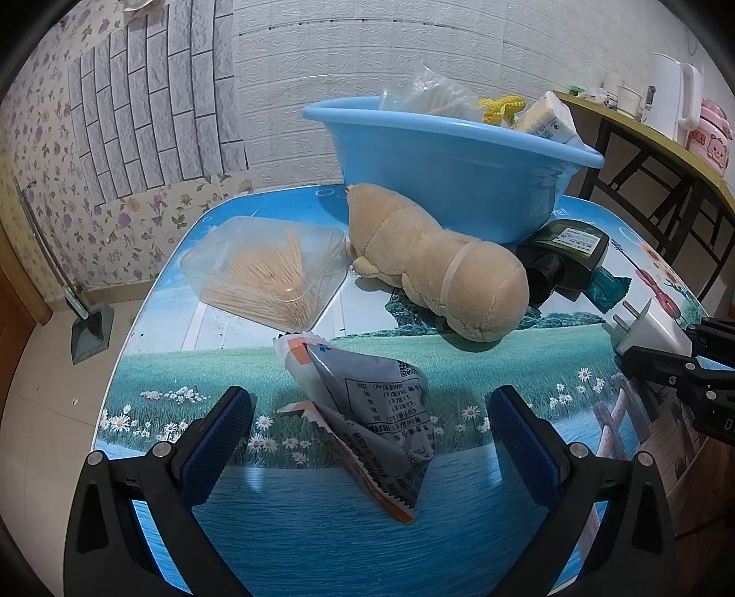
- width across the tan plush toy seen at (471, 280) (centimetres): 3.9
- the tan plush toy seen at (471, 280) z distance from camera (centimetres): 10.9
